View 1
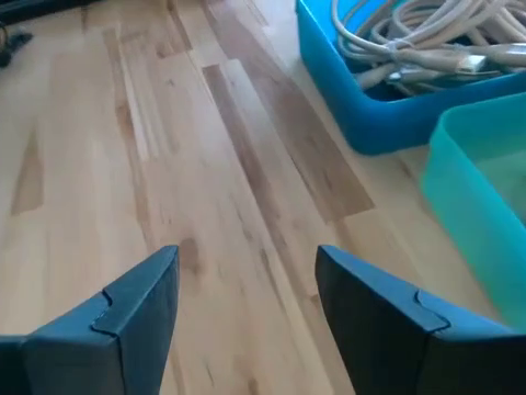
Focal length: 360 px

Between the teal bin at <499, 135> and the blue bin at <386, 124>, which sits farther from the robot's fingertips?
The teal bin
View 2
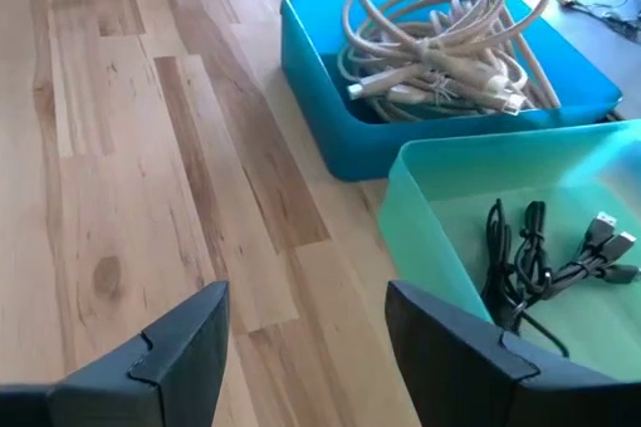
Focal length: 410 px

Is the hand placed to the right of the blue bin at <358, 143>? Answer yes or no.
No
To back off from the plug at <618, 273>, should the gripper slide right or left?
Left
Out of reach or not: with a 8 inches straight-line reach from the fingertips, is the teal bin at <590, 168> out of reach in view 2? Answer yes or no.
Yes
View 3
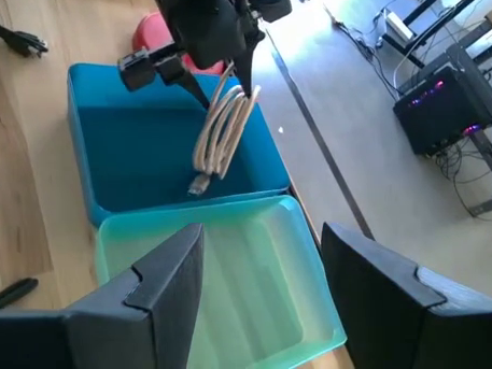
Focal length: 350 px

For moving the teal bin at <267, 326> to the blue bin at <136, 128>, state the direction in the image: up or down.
Up
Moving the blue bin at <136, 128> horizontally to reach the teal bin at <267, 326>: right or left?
Right
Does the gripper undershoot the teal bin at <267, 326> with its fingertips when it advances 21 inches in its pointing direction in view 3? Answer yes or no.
No
